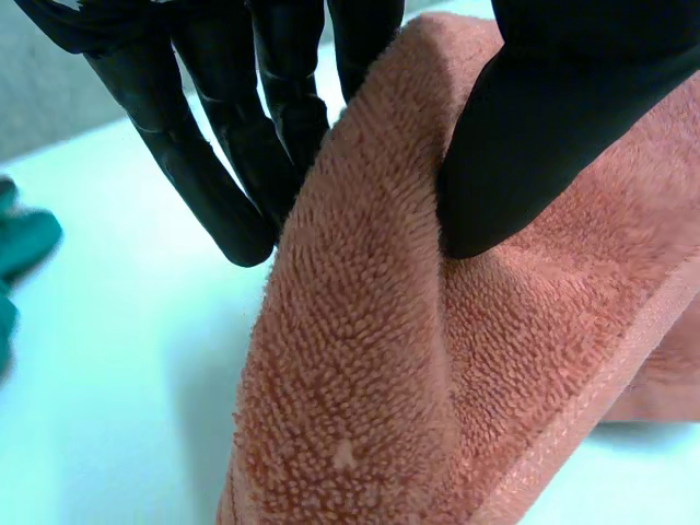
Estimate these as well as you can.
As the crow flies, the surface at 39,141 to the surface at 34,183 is 12 centimetres.
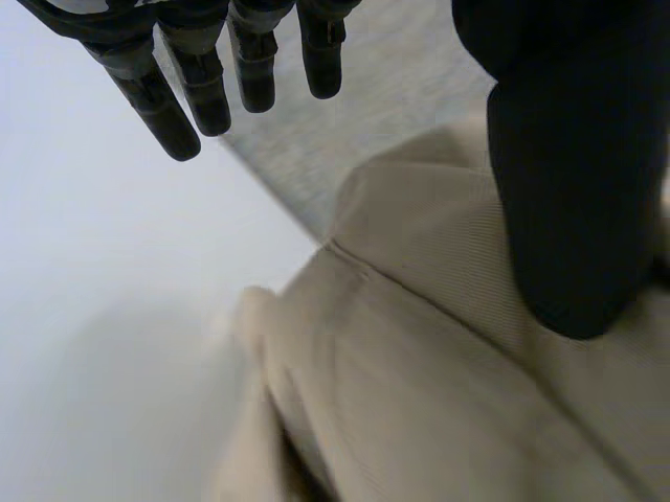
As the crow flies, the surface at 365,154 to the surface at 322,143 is 6 centimetres.
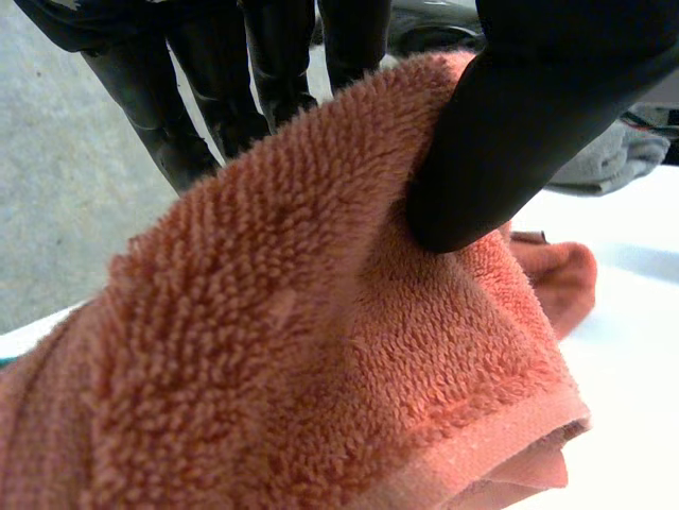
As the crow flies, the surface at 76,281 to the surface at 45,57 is 32 centimetres.
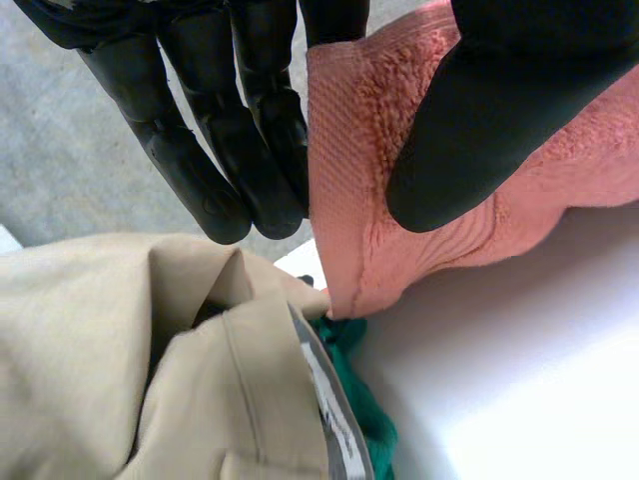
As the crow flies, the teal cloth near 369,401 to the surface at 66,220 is 50 centimetres.
